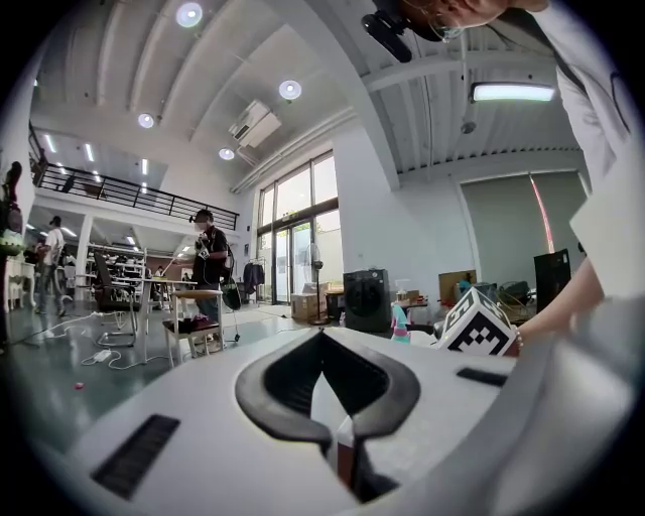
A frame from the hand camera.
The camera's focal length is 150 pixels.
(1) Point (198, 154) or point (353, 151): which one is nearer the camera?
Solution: Point (353, 151).
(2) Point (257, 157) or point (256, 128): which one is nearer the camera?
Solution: Point (256, 128).
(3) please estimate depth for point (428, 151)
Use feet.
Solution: Around 6.2 ft.
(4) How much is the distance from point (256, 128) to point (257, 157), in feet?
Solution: Around 5.5 ft.
